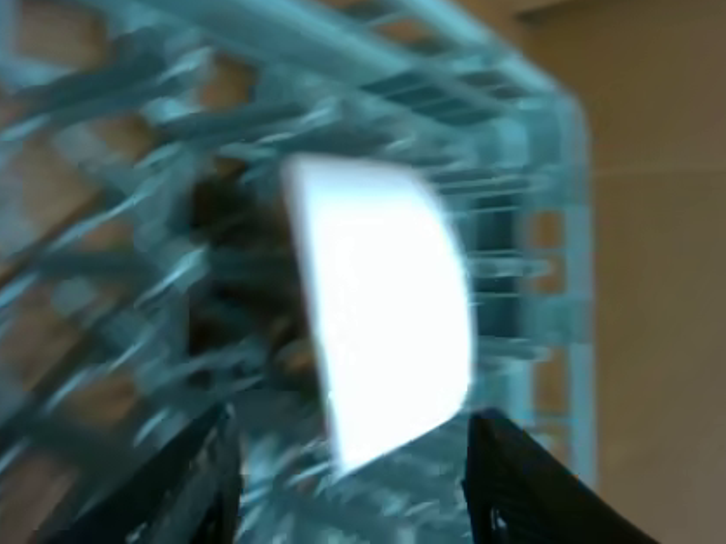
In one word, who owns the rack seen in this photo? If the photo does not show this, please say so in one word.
Unknown
How far is the spot at x=382, y=301 laterally from where the fingertips are?
From here, 0.9 cm to the right.
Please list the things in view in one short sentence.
In view are a bright white object, a blue-green slotted rack, a brown surface and two dark gripper fingers.
How far to go forward till I'm level with the spot at x=382, y=301?
7.7 cm forward.
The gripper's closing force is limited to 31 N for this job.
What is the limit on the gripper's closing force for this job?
31 N
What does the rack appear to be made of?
Plastic, it appears
